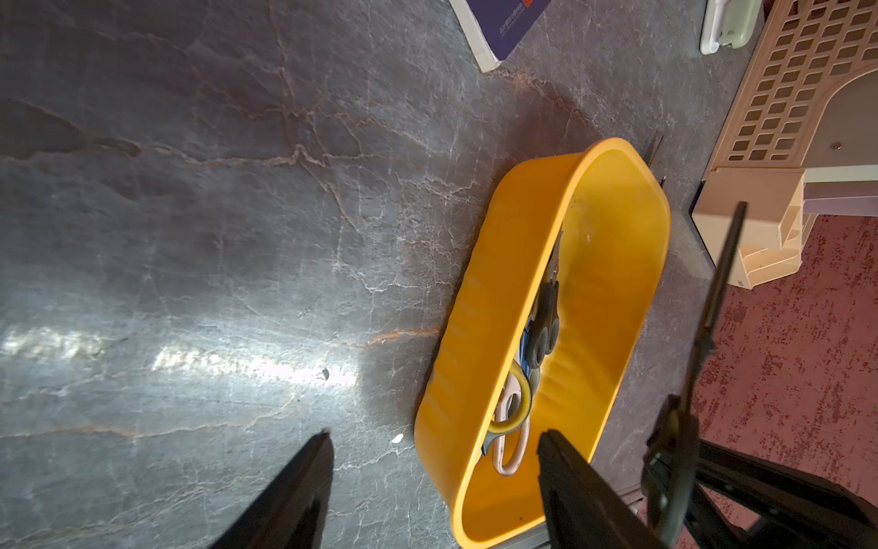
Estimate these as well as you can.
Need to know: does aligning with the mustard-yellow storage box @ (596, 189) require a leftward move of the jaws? no
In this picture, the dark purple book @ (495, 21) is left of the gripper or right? Right for the dark purple book @ (495, 21).
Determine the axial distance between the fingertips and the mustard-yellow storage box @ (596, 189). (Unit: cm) Estimated 18.0cm.
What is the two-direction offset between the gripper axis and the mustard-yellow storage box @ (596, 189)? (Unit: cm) It's 12.6cm right and 3.3cm up in the gripper's frame.
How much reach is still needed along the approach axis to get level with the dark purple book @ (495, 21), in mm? 142mm from the fingertips.
